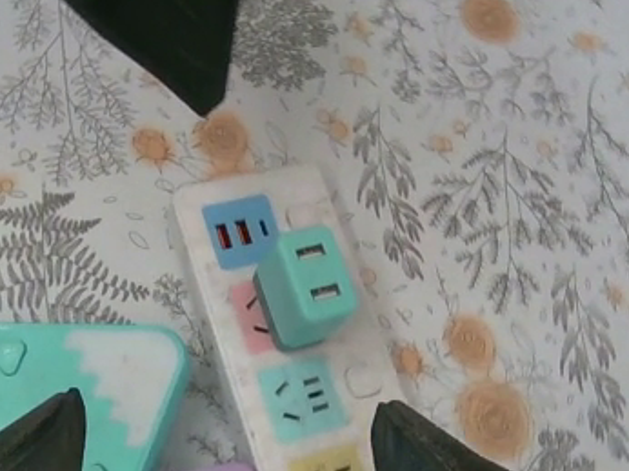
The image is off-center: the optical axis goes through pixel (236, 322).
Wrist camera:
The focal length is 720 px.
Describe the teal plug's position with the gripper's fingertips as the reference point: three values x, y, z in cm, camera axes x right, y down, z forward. (2.8, -3.3, 13.8)
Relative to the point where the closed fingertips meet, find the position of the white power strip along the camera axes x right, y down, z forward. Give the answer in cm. (5.9, 0.3, 18.1)
